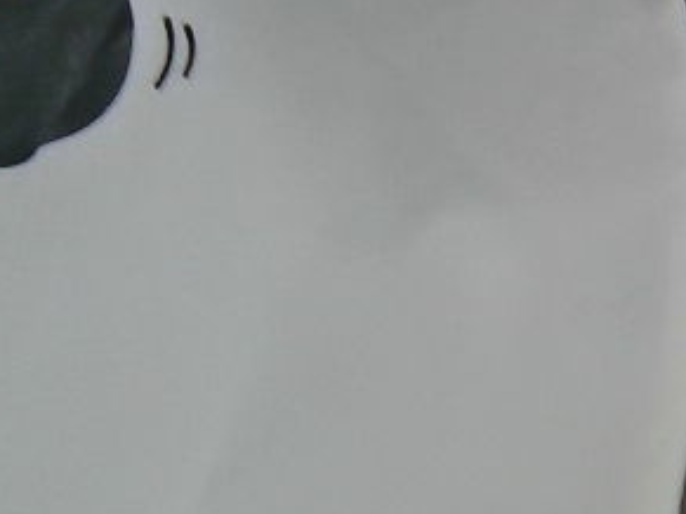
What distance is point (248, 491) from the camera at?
Depth: 311 mm.

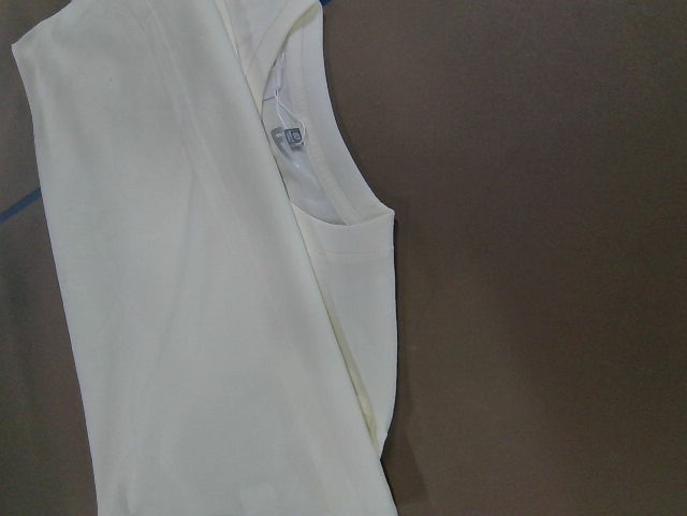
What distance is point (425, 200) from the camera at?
Depth: 312 mm.

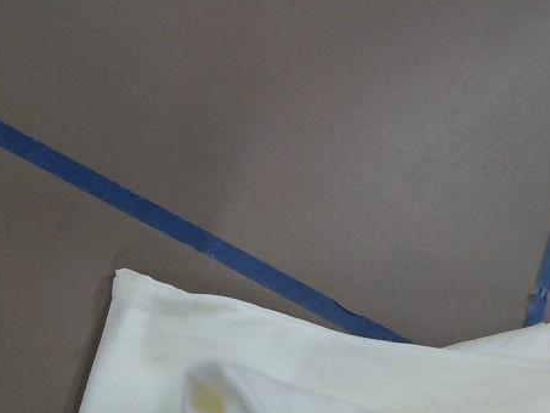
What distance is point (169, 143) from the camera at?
Depth: 261 mm.

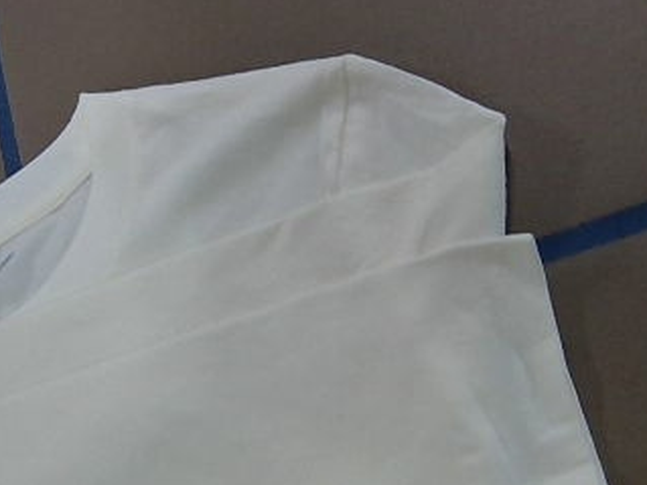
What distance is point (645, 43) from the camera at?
Depth: 353 mm.

